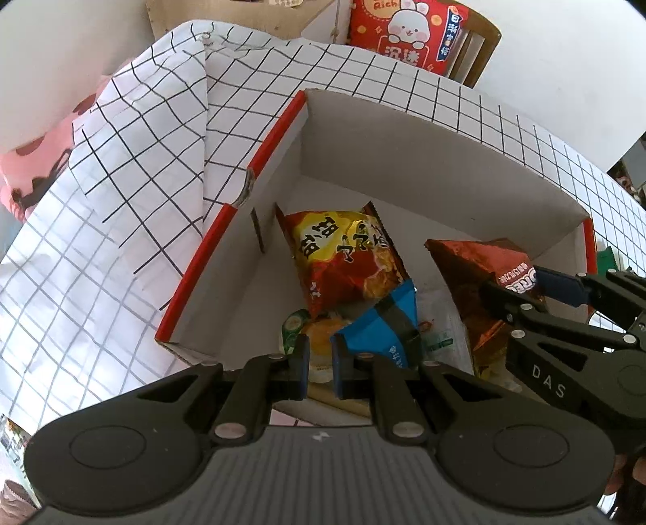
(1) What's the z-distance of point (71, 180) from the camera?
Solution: Somewhere near 0.253 metres.
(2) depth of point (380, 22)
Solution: Depth: 0.648 metres.
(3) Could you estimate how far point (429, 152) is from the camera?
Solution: 0.222 metres from the camera.
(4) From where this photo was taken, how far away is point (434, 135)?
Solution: The depth is 0.207 metres.
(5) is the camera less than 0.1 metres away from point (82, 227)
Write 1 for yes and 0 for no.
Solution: 0
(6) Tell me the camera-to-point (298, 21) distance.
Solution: Its depth is about 0.387 metres.
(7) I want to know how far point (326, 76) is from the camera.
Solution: Looks like 0.373 metres.
